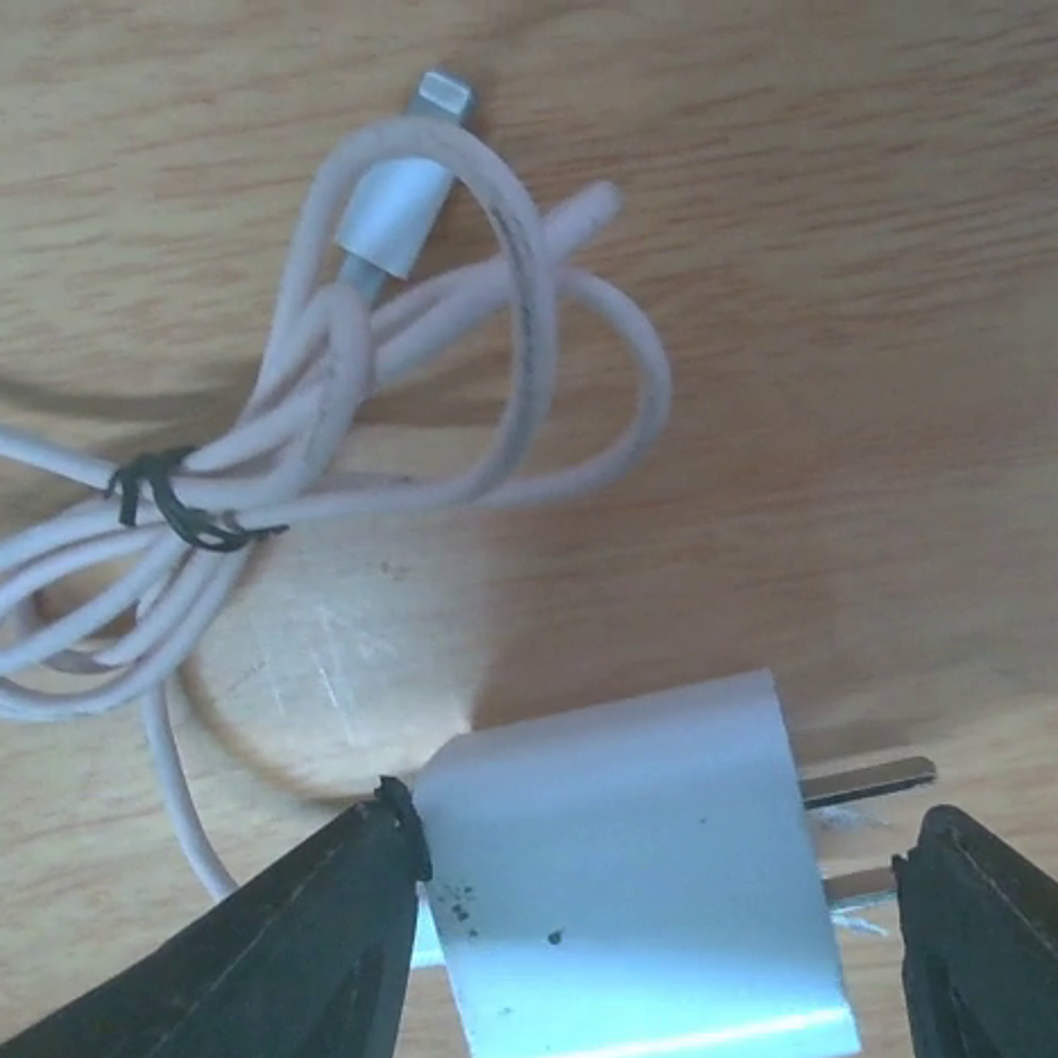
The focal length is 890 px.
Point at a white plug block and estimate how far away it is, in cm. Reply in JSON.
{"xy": [628, 905], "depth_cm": 9.5}
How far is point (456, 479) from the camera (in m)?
0.11
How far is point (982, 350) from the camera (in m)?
0.10
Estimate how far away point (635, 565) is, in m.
0.11
